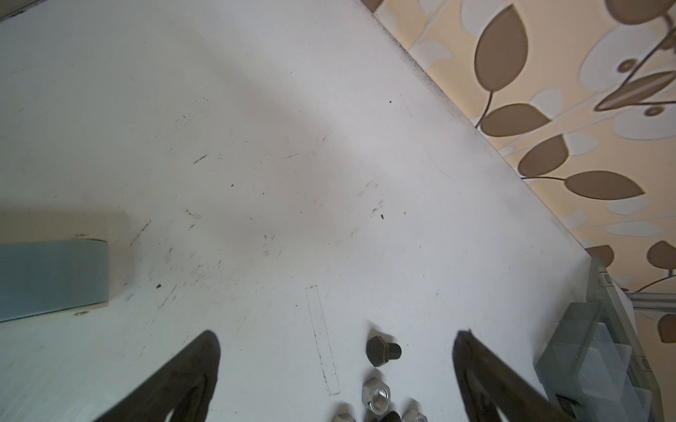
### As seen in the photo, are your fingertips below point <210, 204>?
Yes

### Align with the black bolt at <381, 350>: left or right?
right

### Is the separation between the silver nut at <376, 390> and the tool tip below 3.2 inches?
No

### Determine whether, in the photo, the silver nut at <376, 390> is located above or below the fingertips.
Below

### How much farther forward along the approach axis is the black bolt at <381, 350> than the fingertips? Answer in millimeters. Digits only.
80

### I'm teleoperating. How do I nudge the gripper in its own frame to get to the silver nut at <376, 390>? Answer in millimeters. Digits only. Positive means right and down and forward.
(37, 148, 62)

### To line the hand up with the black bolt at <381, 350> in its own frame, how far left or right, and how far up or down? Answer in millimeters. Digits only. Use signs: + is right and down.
(43, 121)

